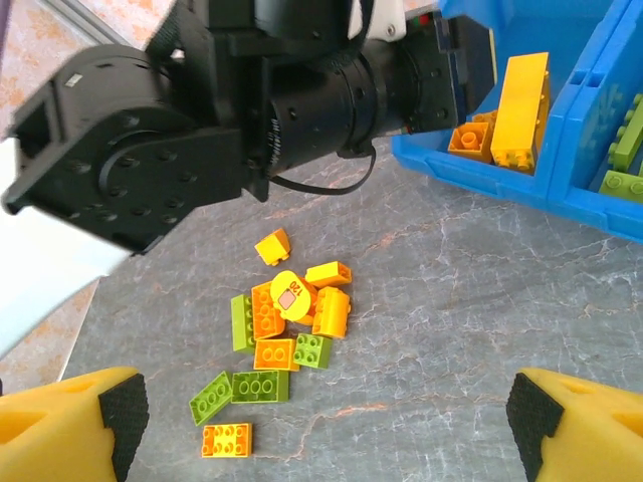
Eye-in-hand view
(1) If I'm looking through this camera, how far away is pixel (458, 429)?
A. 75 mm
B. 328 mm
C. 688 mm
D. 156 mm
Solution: B
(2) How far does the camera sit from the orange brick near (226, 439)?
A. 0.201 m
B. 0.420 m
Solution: B
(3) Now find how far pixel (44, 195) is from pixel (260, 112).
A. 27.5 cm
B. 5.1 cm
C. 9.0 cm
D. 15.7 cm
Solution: C
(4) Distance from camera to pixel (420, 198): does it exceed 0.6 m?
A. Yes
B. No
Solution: B
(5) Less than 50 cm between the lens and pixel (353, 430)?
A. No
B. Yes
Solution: B
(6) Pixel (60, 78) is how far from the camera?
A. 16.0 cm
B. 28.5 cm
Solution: A
